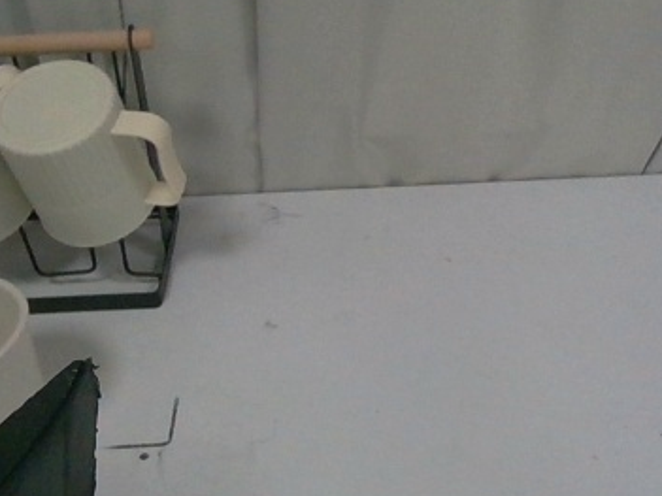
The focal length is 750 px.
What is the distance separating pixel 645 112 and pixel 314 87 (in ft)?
0.912

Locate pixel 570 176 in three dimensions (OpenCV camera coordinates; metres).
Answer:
(0.214, -0.065, 0.674)

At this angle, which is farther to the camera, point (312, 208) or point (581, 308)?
point (312, 208)

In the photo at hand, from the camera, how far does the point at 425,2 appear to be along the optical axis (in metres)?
0.542

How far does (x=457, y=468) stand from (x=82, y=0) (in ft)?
1.297

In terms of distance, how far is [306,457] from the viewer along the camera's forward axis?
422 millimetres

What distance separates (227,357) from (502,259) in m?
0.225

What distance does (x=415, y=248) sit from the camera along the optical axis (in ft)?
1.940

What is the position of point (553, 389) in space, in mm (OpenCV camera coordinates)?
(135, 85, 464)

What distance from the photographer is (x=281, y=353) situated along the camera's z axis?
1.612ft

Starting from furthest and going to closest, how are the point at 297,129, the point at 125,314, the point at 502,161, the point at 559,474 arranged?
the point at 502,161 > the point at 297,129 > the point at 125,314 > the point at 559,474

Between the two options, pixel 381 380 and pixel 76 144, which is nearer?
pixel 76 144

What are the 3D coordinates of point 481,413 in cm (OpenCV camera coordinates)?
(8.8, 9.6, 44.8)

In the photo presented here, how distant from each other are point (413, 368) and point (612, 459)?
0.406 feet

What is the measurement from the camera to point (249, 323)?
20.33 inches

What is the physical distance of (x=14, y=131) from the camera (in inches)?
16.52

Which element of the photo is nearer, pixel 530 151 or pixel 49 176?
pixel 49 176

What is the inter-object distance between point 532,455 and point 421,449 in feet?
0.200

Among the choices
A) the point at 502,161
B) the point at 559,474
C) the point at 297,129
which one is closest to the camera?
the point at 559,474

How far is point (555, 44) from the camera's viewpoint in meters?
0.572

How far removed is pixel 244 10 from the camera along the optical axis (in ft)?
1.772

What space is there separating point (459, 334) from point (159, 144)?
9.10 inches

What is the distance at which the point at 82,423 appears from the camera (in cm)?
9.5
